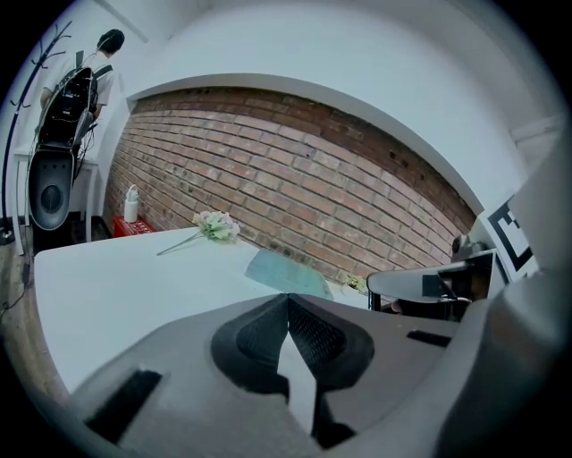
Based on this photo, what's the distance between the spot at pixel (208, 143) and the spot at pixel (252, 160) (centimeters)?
27.8
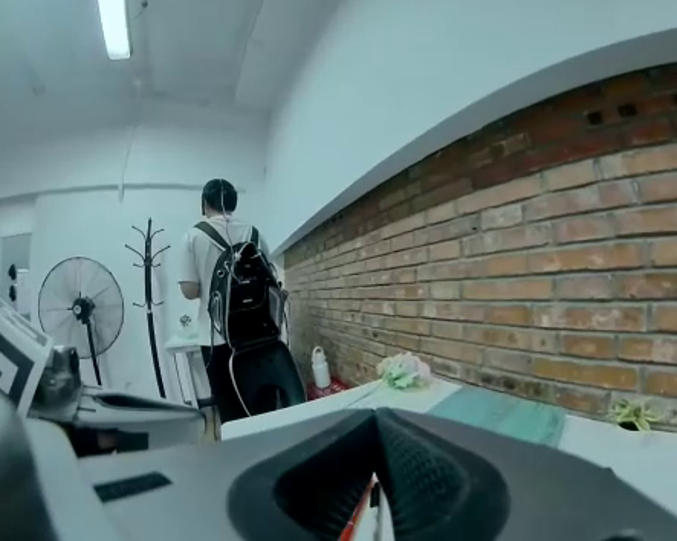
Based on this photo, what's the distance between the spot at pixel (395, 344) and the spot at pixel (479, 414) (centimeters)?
47.8
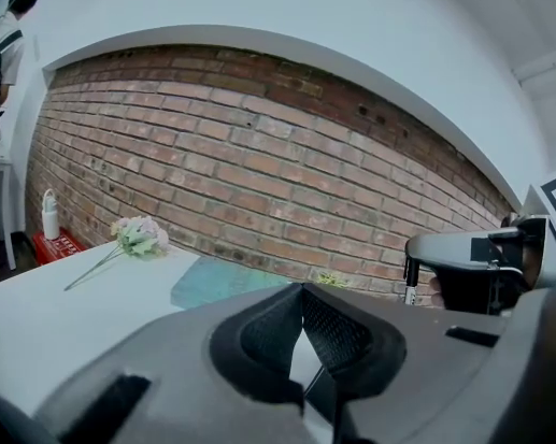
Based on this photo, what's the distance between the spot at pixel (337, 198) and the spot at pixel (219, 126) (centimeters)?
43.7
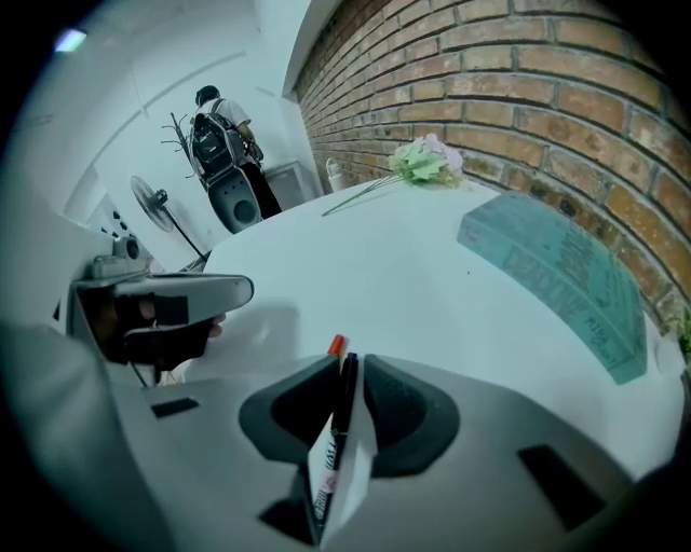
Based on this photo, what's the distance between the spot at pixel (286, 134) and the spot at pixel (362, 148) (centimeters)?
133.7
